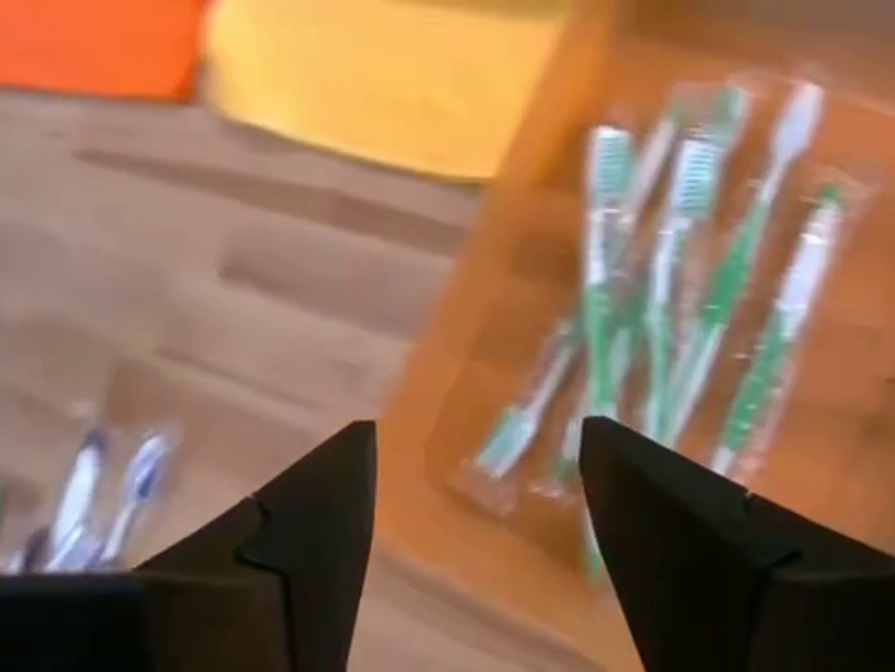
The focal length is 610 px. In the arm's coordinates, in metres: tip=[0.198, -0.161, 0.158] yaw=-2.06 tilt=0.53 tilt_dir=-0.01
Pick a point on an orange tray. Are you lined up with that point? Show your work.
Orange tray: at (890, 463)
Going straight down, the gripper lands at: (552, 417)
Offset right in the picture ~ 0.134 m
Offset up in the picture ~ -0.018 m
Picture right, in the arm's axes = (cos(yaw), sin(yaw)) = (cos(-2.06), sin(-2.06)) = (-0.470, -0.883)
Picture up, in the arm's axes = (-sin(yaw), cos(yaw)) = (0.883, -0.470)
Move = offset right * picture right + offset up * picture up = 0.134 * (-0.470, -0.883) + (-0.018) * (0.883, -0.470) = (-0.079, -0.110) m
New position = tip + move = (0.198, -0.161) + (-0.079, -0.110) = (0.119, -0.271) m
Length of the move = sqrt((-0.079)**2 + (-0.110)**2) = 0.135 m
Lined up (within 0.02 m)? 0.135 >= 0.02, so no
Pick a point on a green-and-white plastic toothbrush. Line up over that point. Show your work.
Green-and-white plastic toothbrush: at (707, 146)
Going straight down, the gripper lands at: (552, 417)
Offset right in the picture ~ 0.066 m
Offset up in the picture ~ 0.111 m
Picture right, in the arm's axes = (cos(yaw), sin(yaw)) = (cos(-2.06), sin(-2.06)) = (-0.470, -0.883)
Picture up, in the arm's axes = (-sin(yaw), cos(yaw)) = (0.883, -0.470)
Move = offset right * picture right + offset up * picture up = 0.066 * (-0.470, -0.883) + 0.111 * (0.883, -0.470) = (0.067, -0.110) m
New position = tip + move = (0.198, -0.161) + (0.067, -0.110) = (0.265, -0.271) m
Length of the move = sqrt(0.067**2 + (-0.110)**2) = 0.129 m
Lined up to begin with (within 0.02 m)? 0.129 >= 0.02, so no
